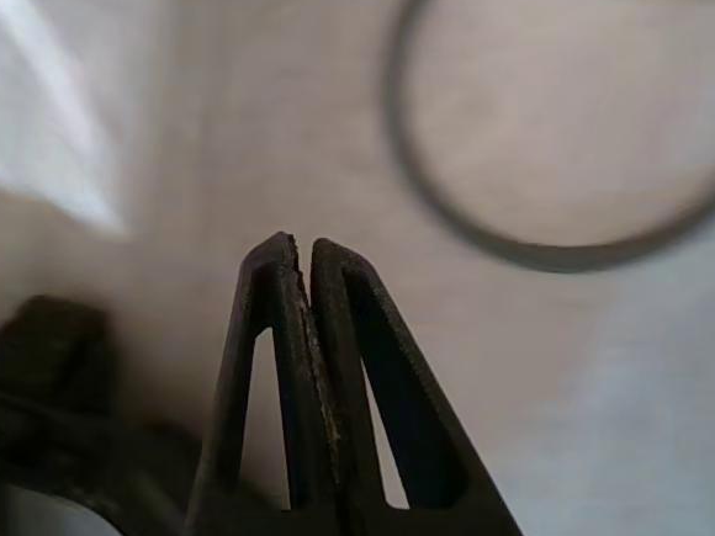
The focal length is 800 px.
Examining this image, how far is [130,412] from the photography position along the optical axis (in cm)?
68.2

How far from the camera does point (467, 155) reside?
575mm

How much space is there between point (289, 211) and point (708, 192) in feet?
0.944

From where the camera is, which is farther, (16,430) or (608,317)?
(608,317)

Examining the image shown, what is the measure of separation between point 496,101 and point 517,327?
168mm

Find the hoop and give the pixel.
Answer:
(586,69)

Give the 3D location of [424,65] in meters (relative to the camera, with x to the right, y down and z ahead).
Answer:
(0.043, -0.136, 0.553)

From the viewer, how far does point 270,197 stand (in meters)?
0.599

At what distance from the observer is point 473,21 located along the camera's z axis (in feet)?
1.771

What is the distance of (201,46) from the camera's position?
0.561 meters

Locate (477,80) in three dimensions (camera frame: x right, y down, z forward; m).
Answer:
(0.078, -0.125, 0.555)

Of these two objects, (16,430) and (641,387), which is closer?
(16,430)

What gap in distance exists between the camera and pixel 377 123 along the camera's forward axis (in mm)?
571

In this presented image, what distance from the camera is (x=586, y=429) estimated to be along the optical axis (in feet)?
2.080

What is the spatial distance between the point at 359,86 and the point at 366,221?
0.099 metres

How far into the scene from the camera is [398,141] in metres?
0.573

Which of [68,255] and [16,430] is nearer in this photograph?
[16,430]

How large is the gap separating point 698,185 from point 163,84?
37.7cm
